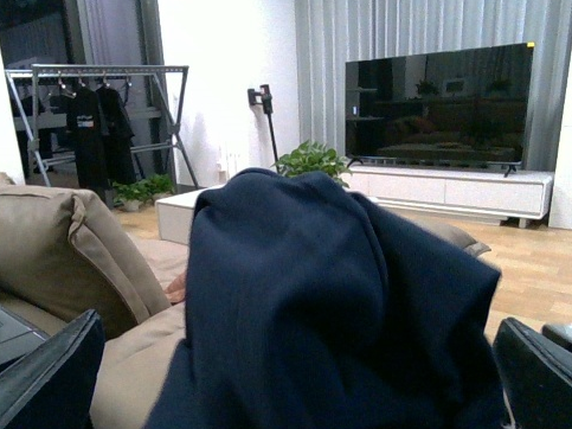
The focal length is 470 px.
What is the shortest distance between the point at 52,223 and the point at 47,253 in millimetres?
51

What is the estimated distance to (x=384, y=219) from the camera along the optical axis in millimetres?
177

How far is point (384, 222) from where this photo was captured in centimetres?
17.7

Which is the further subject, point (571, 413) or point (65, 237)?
point (65, 237)

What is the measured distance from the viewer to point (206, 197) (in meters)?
0.201

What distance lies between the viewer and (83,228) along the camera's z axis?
69.7 cm

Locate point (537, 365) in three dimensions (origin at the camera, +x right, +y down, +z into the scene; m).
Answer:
(0.046, 0.028, 0.088)

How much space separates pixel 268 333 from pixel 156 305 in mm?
762

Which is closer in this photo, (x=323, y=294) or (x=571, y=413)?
(x=571, y=413)

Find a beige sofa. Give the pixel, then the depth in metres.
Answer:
(2, 237), 0.753 metres

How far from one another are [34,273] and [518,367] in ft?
2.556

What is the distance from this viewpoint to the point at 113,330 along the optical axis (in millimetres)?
779

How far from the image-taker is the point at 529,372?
0.090 metres

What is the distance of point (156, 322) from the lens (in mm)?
677

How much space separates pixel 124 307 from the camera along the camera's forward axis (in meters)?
0.762

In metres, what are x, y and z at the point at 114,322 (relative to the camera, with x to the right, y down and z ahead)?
(-0.292, 0.184, 0.774)

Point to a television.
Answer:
(439, 98)

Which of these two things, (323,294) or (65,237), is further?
(65,237)

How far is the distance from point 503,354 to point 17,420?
9.1 cm

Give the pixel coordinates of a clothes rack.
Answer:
[97, 117]
